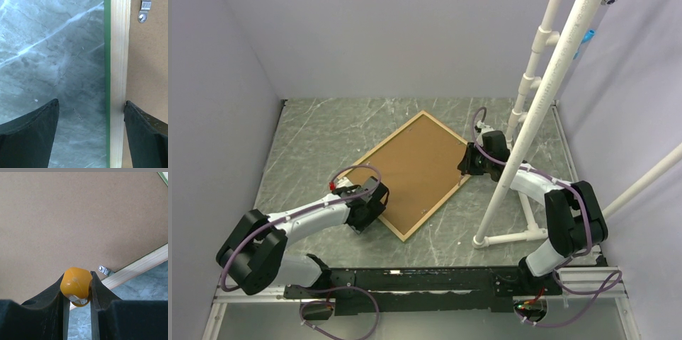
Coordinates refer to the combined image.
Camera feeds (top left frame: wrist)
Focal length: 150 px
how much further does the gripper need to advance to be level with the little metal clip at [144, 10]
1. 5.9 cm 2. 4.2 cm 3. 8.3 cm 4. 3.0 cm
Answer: 2
